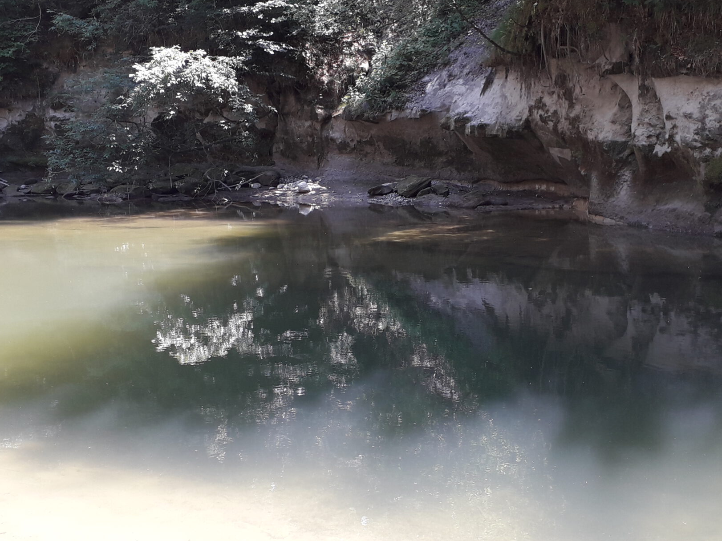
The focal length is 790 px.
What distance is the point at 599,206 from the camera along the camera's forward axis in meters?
15.2

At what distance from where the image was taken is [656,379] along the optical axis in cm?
645

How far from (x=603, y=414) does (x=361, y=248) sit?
8.51 m

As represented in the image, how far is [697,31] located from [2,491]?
11800 millimetres

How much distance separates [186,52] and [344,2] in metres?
4.49

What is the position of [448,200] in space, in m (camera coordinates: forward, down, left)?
(19.12, -1.68, -2.11)

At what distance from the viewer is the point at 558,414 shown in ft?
18.9

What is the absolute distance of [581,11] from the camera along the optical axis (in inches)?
538

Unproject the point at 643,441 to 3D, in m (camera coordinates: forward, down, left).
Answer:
(5.12, 1.14, -1.88)

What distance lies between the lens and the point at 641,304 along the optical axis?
9.02m

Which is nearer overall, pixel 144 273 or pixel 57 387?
pixel 57 387

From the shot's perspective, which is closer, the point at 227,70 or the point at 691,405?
the point at 691,405

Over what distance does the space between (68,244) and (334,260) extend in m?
5.59

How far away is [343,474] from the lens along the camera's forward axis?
4856mm

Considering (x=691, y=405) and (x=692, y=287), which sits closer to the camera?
(x=691, y=405)

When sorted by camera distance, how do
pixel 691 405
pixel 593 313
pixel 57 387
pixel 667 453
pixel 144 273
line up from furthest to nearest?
pixel 144 273 > pixel 593 313 > pixel 57 387 > pixel 691 405 > pixel 667 453

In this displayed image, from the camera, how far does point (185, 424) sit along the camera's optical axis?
19.4 ft

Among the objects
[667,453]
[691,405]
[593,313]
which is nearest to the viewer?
[667,453]

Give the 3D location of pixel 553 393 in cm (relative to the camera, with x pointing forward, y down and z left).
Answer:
(627, 100, -156)

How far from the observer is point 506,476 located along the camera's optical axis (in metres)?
4.72

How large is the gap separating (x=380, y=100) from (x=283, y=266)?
917cm

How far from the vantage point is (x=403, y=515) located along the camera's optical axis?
14.1 ft

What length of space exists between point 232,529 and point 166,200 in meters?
19.4
